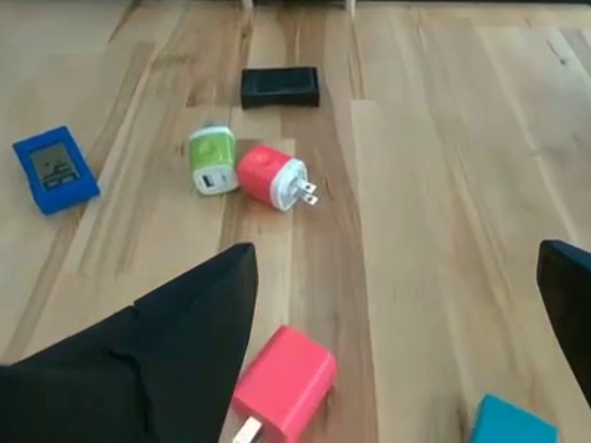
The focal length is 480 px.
If the robot exchanged the positions of the teal block located at [495, 421] and the red plastic plug block located at [285, 383], would the teal block located at [495, 421] appear on the left or right of the red plastic plug block located at [285, 383]?
left

Suppose a gust pushed the red plastic plug block located at [285, 383] rightward in the camera's view. Would that bring it nearer to the teal block located at [495, 421] side to side?
yes

